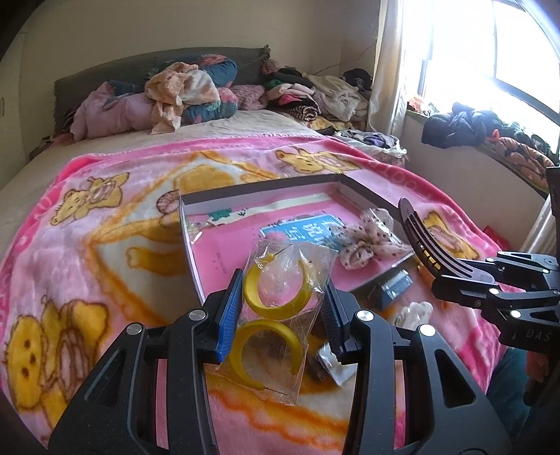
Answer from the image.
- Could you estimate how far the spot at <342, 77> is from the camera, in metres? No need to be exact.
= 1.77
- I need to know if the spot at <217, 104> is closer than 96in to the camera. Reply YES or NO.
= YES
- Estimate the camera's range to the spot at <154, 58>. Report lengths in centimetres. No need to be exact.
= 123
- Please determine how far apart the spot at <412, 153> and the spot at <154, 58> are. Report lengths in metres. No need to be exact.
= 2.40
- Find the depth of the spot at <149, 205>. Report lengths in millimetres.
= 326
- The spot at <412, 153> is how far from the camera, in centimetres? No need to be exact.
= 152
